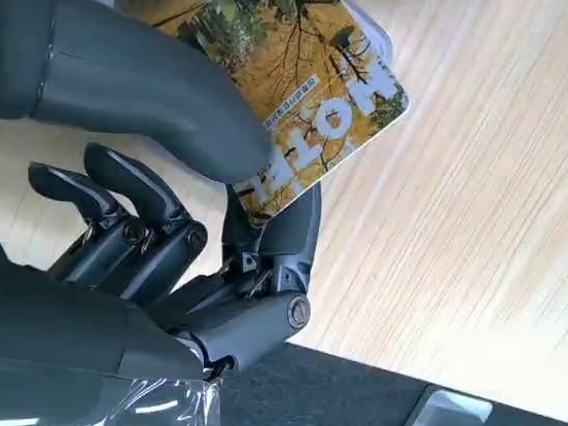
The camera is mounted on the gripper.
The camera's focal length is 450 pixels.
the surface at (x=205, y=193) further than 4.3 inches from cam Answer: yes
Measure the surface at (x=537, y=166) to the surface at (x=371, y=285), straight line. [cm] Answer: 11.6
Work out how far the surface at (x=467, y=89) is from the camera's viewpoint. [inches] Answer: 8.7
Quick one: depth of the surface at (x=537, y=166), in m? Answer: 0.254
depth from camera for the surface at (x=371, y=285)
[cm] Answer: 24.2
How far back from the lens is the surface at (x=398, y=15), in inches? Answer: 7.8
